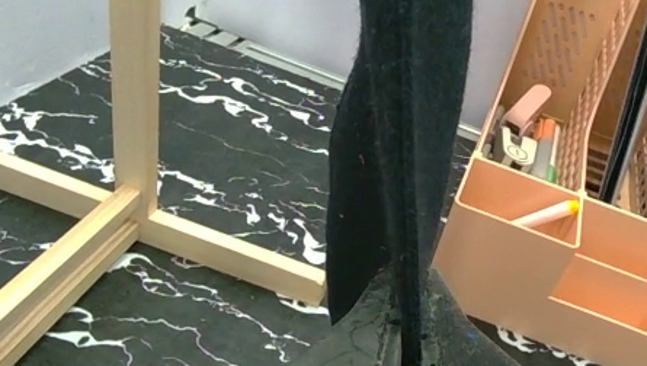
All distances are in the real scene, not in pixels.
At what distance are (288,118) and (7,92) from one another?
0.750 feet

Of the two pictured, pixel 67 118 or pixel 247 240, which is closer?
pixel 247 240

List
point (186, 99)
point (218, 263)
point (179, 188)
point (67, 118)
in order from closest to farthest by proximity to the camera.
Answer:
point (218, 263) → point (179, 188) → point (67, 118) → point (186, 99)

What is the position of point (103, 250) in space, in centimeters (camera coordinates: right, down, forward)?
(-13.4, 4.3, 41.5)

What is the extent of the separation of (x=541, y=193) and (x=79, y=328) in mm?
306

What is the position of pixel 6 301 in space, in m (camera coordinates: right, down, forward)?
(-0.157, 0.060, 0.340)

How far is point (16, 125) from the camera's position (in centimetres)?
53.2

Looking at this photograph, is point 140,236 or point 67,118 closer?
point 140,236

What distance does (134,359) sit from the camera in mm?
374

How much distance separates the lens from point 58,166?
50.2 centimetres

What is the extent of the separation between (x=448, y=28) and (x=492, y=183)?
0.366 meters

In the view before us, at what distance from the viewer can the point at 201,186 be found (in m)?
0.506

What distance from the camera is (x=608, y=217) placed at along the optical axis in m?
0.419

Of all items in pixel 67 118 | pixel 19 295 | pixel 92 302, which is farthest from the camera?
pixel 67 118

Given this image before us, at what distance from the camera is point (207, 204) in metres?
0.493

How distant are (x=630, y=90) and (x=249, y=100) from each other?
0.355 metres

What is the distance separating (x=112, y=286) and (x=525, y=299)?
10.55 inches

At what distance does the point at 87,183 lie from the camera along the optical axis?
1.486 feet

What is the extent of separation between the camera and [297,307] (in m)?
0.422

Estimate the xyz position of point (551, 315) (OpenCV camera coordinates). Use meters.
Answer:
(0.157, 0.092, 0.412)

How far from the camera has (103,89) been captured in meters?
0.596

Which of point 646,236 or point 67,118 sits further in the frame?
point 67,118

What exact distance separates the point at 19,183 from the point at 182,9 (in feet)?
1.166
